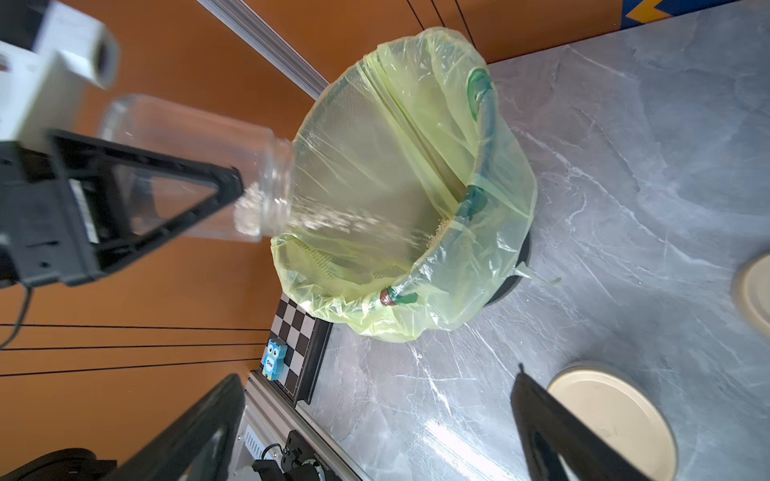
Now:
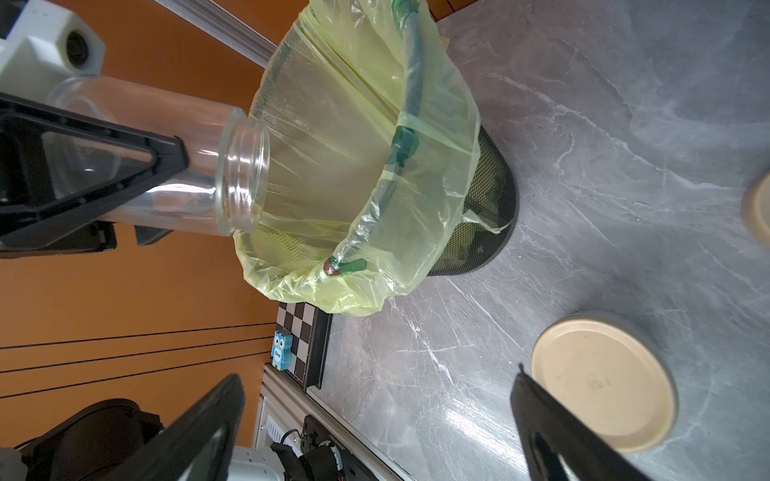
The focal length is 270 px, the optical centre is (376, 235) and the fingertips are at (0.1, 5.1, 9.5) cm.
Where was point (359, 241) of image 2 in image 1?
[422, 278]
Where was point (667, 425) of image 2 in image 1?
[668, 476]
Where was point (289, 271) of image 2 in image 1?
[333, 291]
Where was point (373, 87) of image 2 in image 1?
[418, 128]
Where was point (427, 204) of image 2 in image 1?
[481, 253]
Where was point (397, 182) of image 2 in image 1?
[464, 232]
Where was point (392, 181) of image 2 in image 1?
[460, 231]
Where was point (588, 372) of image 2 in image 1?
[597, 421]
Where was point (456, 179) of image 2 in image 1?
[510, 235]
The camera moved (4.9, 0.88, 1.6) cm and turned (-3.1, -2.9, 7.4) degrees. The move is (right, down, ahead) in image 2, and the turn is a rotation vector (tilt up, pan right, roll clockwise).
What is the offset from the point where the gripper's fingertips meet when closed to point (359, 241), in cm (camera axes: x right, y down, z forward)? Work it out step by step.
Same point in image 1: (422, 278)
Lens distortion: small
With the camera's turn undone = (422, 278) rotated by (3.1, 2.9, -7.4) degrees = (440, 256)
Disparity in x = 440 − 359 = 81 px
Pixels from centre = 440 − 376 = 64 px
Depth = (focal length × move right − pixels from centre × move ahead) ÷ disparity = (270 × 4.9 − 64 × 1.6) ÷ 81 = (1323 − 102.4) ÷ 81 = 1220.6 ÷ 81 = 15.1 cm
Right of the camera = (x − centre x) × depth ÷ focal length = (359 − 376) × 15.1 ÷ 270 = -1.0 cm
Down from the camera = (y − centre y) × depth ÷ focal length = (241 − 235) × 15.1 ÷ 270 = 0.3 cm
Offset = (right, down, depth) − fingertips = (-1.0, 0.3, 15.1) − (0.1, 5.1, 9.5) = (-1.1, -4.8, 5.6) cm
Between the fingers? no
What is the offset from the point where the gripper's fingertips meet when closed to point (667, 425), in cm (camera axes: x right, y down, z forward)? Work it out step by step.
Same point in image 1: (668, 476)
Lens distortion: small
With the camera's turn undone = (668, 476) rotated by (3.1, 2.9, -7.4) degrees = (715, 424)
Disparity in x = 715 − 667 = 48 px
Pixels from centre = 715 − 376 = 339 px
Depth = (focal length × move right − pixels from centre × move ahead) ÷ disparity = (270 × 4.9 − 339 × 1.6) ÷ 48 = (1323 − 542.4) ÷ 48 = 780.6 ÷ 48 = 16.3 cm
Right of the camera ≈ 17.5 cm
Down from the camera ≈ 10.8 cm
Offset = (right, down, depth) − fingertips = (17.5, 10.8, 16.3) − (0.1, 5.1, 9.5) = (17.4, 5.7, 6.8) cm
Between the fingers? no
